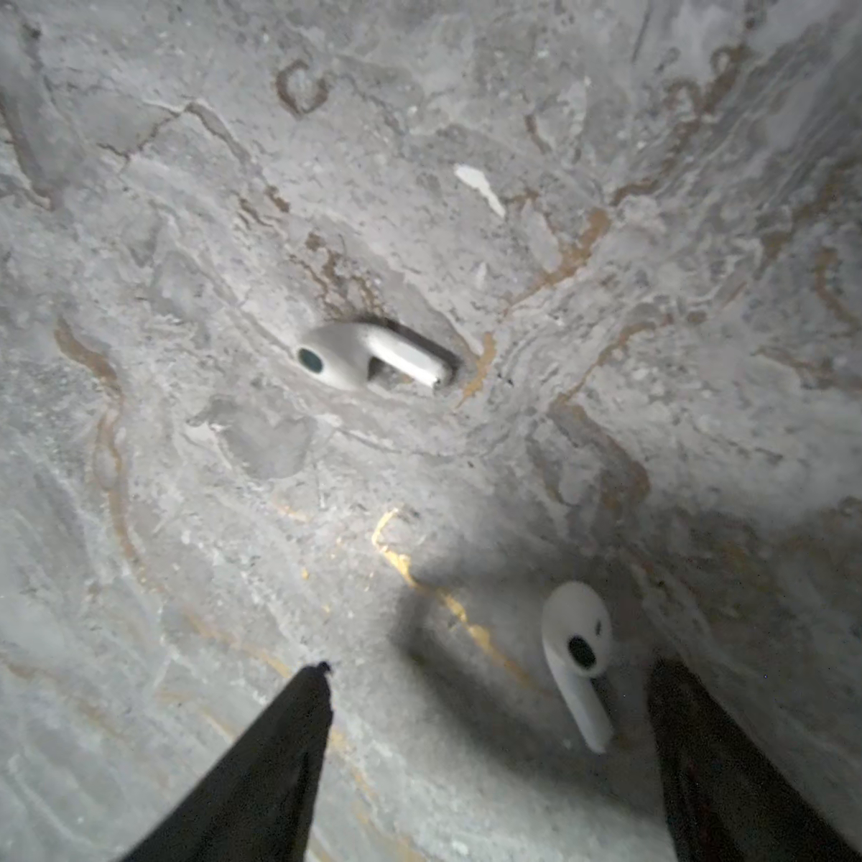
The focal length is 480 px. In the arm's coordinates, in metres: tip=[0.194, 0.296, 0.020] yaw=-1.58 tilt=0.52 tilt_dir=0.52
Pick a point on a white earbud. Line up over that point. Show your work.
White earbud: pixel (575, 656)
Where the gripper would land: (502, 661)
Error right in the picture ≈ 0.016 m
Error up in the picture ≈ 0.003 m
Picture right, in the arm's axes = (cos(yaw), sin(yaw)) = (cos(-1.58), sin(-1.58)) = (-0.009, -1.000)
Picture up, in the arm's axes = (-sin(yaw), cos(yaw)) = (1.000, -0.009)
Move = error right * picture right + error up * picture up = 0.016 * (-0.009, -1.000) + 0.003 * (1.000, -0.009) = (0.003, -0.016) m
Target = tip + move = (0.194, 0.296) + (0.003, -0.016) = (0.197, 0.280) m
Length of the move = sqrt(0.003^2 + (-0.016)^2) = 0.016 m
Lined up to begin with (within 0.02 m)? 0.016 < 0.02, so yes
